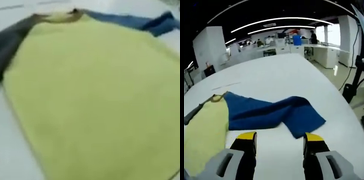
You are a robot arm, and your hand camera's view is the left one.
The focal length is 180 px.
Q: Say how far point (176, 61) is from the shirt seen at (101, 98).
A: About 20.8 cm.
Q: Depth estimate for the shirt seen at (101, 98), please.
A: About 26.0 cm.
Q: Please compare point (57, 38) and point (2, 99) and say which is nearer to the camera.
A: Point (2, 99).
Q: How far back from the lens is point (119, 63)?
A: About 32.2 cm.
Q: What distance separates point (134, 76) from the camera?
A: About 30.3 cm.
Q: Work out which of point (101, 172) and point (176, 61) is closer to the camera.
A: Point (101, 172).
